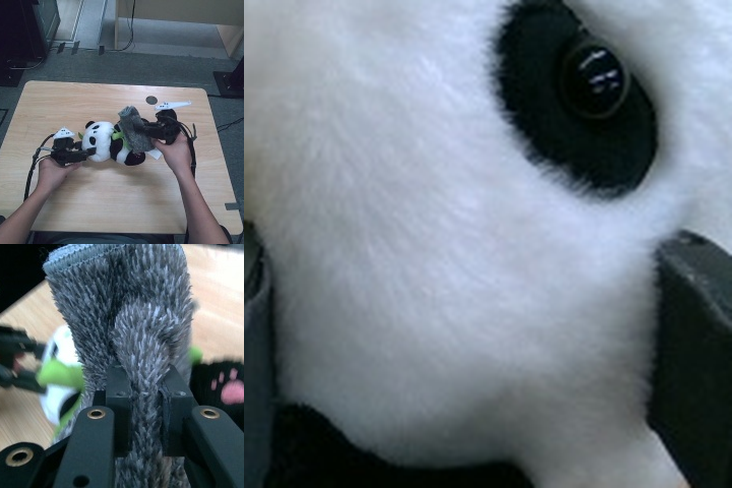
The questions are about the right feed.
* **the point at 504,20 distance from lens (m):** 0.083
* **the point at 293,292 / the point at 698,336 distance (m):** 0.047
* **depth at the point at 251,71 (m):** 0.082
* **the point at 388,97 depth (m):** 0.078
